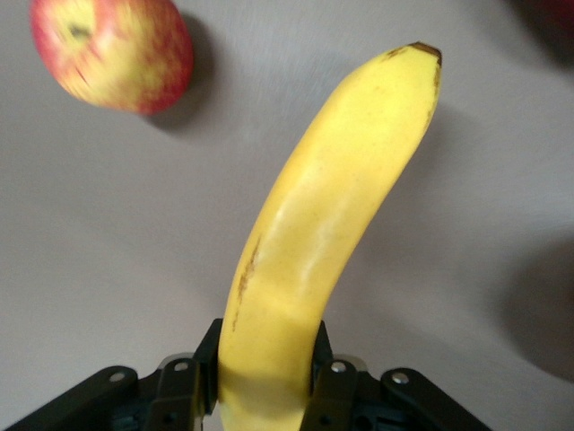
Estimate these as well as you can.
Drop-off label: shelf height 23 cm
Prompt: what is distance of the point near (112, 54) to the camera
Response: approximately 159 mm

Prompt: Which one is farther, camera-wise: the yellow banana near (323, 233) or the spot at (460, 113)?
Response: the spot at (460, 113)

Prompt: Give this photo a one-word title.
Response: Fruit

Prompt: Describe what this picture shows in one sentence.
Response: A black gripper holds a yellow banana above a plain grey surface, with a red and yellow apple nearby.

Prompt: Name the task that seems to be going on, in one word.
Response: Grasping

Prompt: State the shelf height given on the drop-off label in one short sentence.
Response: The shelf height is 23 cm.

